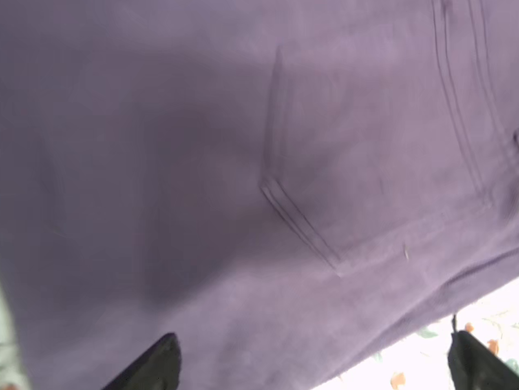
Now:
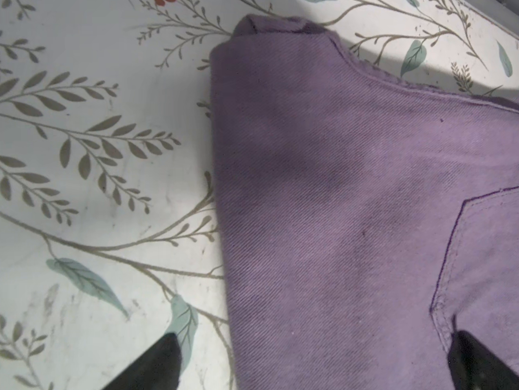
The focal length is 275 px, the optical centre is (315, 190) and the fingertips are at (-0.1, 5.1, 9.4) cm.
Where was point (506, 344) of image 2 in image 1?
[385, 212]
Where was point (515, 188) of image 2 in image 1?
[359, 22]
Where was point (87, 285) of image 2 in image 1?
out of view
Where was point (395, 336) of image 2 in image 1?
[219, 222]
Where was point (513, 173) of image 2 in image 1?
[347, 2]
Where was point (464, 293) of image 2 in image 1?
[311, 160]
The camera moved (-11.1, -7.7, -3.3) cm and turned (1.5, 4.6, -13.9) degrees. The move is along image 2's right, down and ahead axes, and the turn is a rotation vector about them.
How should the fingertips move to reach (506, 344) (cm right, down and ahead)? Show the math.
In image 1: (385, 212)
Lens distortion: small
With the camera's turn undone = (385, 212) rotated by (-1.5, -4.6, 13.9) degrees = (354, 232)
Disparity in x = 354 − 506 = -152 px
Pixels from centre = 354 − 315 = 39 px
Depth = (focal length × move right − pixels from centre × move ahead) ÷ disparity = (275 × (-11.1) − 39 × (-3.3)) ÷ (-152) = (-3052.5 − (-128.7)) ÷ (-152) = -2923.8 ÷ (-152) = 19.2 cm
Right of the camera ≈ 13.4 cm
Down from the camera ≈ 10.0 cm
Offset = (right, down, depth) − fingertips = (13.4, 10.0, 19.2) − (-0.1, 5.1, 9.4) = (13.5, 4.9, 9.8) cm
Between the fingers? no
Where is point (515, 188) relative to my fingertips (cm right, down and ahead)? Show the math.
In image 1: (359, 22)
Lens distortion: small
With the camera's turn undone = (359, 22) rotated by (-1.5, -4.6, 13.9) degrees = (373, 46)
Disparity in x = 373 − 515 = -142 px
Pixels from centre = 373 − 315 = 58 px
Depth = (focal length × move right − pixels from centre × move ahead) ÷ disparity = (275 × (-11.1) − 58 × (-3.3)) ÷ (-142) = (-3052.5 − (-191.4)) ÷ (-142) = -2861.1 ÷ (-142) = 20.1 cm
Right of the camera = (x − centre x) × depth ÷ focal length = (515 − 315) × 20.1 ÷ 275 = 14.6 cm
Down from the camera = (y − centre y) × depth ÷ focal length = (188 − 190) × 20.1 ÷ 275 = -0.1 cm
Offset = (right, down, depth) − fingertips = (14.6, -0.1, 20.1) − (-0.1, 5.1, 9.4) = (14.7, -5.2, 10.7) cm
Between the fingers? no
